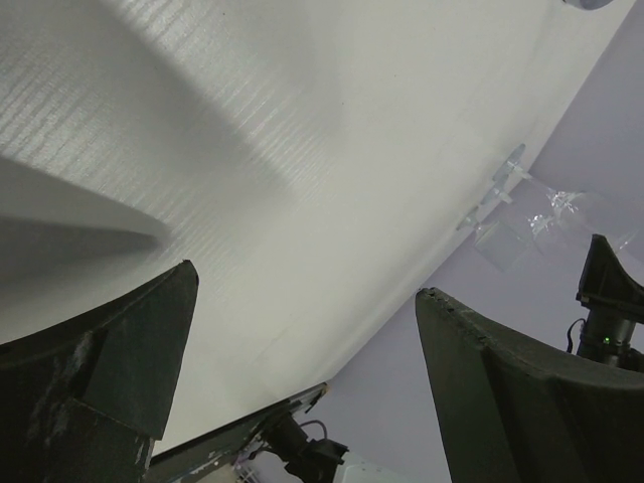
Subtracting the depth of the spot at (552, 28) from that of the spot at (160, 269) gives -16 centimetres.
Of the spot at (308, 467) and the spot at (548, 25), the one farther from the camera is the spot at (308, 467).
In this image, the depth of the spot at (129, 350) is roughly 9 centimetres.
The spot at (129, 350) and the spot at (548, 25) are 36 centimetres apart.
